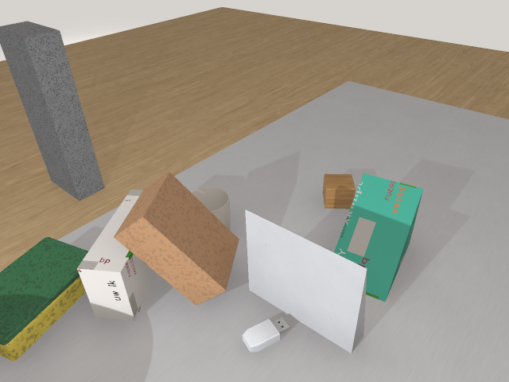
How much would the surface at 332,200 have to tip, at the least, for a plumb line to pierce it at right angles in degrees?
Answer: 90
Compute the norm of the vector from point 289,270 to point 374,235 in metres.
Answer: 0.114
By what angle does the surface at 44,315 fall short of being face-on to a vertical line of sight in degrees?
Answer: 88
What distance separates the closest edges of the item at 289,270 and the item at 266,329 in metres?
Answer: 0.010
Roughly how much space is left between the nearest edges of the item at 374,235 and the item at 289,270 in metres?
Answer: 0.036
